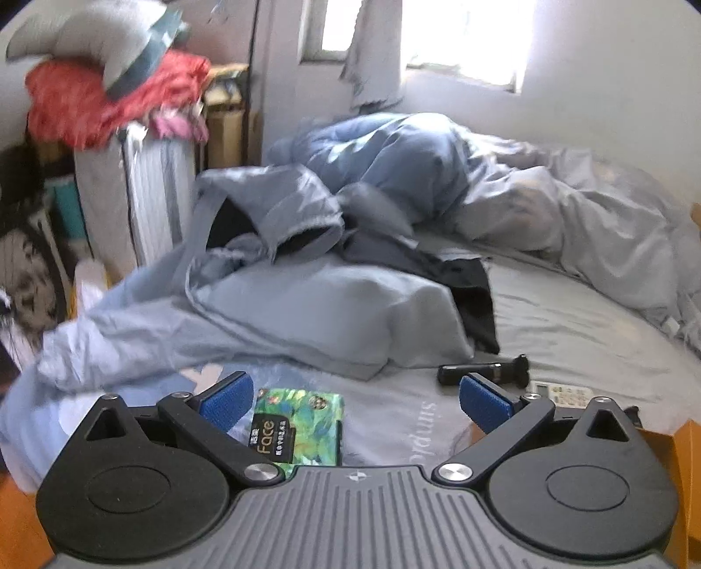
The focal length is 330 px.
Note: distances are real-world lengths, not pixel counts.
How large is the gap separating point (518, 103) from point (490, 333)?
41.66 inches

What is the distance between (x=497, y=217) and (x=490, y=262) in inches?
4.96

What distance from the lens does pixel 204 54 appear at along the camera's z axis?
3.675ft

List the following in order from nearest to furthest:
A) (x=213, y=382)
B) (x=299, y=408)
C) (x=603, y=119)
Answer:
(x=299, y=408)
(x=213, y=382)
(x=603, y=119)

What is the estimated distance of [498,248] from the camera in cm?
83.2

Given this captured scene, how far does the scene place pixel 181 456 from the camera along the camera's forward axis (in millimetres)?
59

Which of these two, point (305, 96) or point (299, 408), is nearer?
point (299, 408)

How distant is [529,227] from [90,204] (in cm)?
140.4

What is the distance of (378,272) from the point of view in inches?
18.78

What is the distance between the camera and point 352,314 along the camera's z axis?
457mm

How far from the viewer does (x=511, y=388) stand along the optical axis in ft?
1.50

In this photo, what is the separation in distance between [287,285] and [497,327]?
0.38 meters

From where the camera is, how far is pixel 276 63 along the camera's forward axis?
114.7 centimetres

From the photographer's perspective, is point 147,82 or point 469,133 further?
point 469,133

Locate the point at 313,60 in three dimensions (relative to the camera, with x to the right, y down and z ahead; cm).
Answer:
(-20.4, -105.5, 114.7)

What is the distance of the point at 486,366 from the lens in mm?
458

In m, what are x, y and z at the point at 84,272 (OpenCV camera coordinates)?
(-0.892, -0.088, 0.777)

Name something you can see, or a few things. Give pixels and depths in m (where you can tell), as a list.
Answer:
- black trimmer (482, 372)
- white remote (559, 390): 0.442 m
